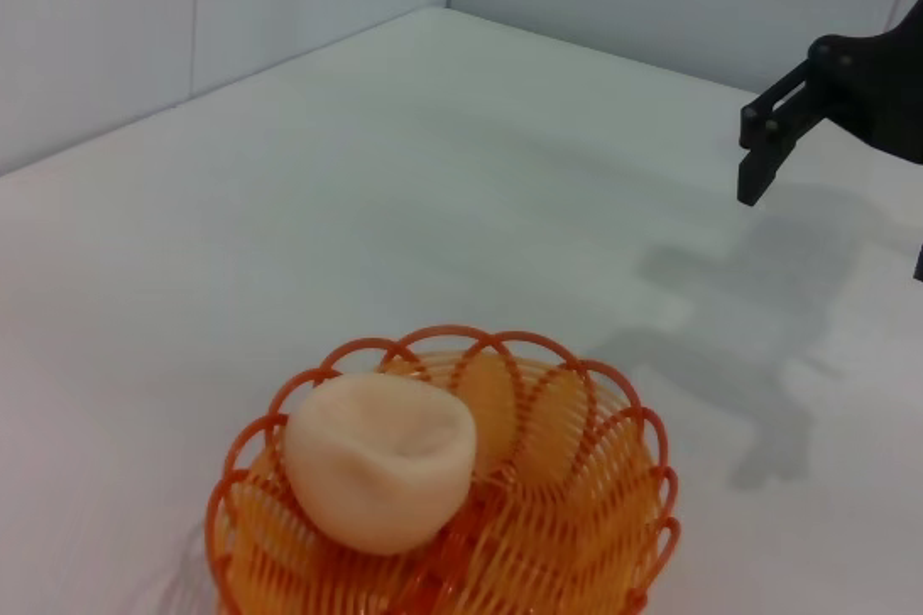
Grasp planning: width of the pastry?
Answer:
61mm
How far do you reckon the basket at pixel (x=604, y=516) is from the pastry at pixel (x=381, y=457)?
Answer:
81mm
